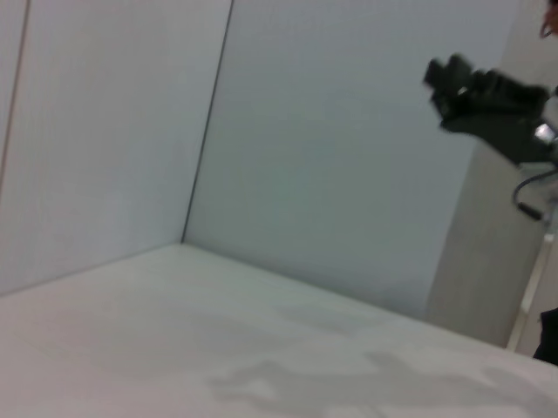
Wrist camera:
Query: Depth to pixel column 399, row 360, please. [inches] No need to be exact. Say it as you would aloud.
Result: Twenty-four inches.
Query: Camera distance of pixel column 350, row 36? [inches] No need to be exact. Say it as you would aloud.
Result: Thirty-one inches.
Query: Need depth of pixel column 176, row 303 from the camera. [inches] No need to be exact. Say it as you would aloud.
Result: Twenty-three inches.
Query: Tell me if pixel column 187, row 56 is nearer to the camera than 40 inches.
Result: Yes.
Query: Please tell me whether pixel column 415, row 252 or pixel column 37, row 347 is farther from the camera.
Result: Pixel column 415, row 252.
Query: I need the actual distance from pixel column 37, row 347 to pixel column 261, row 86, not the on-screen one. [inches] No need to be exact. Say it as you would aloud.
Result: Twenty-one inches.
